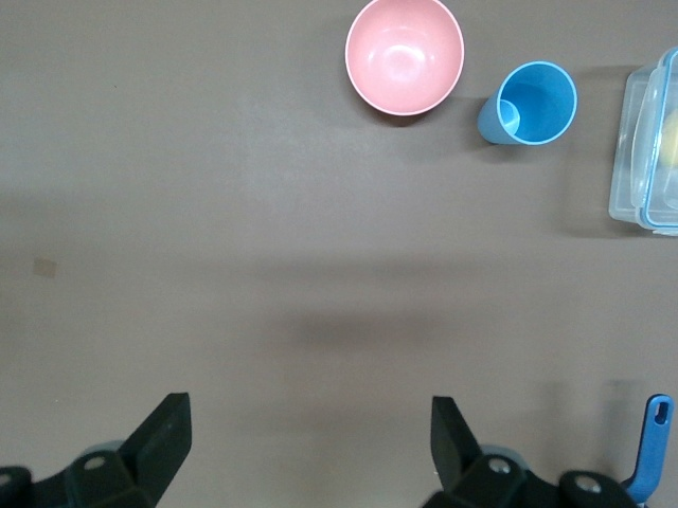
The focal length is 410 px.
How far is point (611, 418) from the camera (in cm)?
58.4
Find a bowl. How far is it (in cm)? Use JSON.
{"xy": [404, 42], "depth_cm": 49.3}
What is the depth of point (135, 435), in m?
0.12
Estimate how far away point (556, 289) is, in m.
0.56
